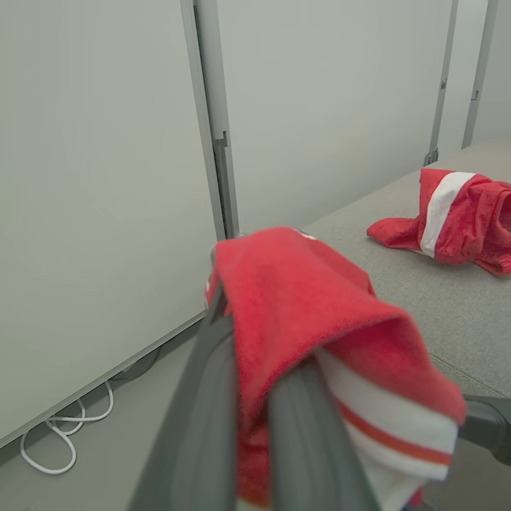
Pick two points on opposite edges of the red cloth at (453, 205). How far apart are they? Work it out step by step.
True size ≈ 12.1 cm
Opposite edges: (440, 260), (462, 173)
Apparent size = √((462 - 440)² + (260 - 173)²) = 90 px
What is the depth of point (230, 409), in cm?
6.1
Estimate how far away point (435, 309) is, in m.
0.435
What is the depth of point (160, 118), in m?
0.652
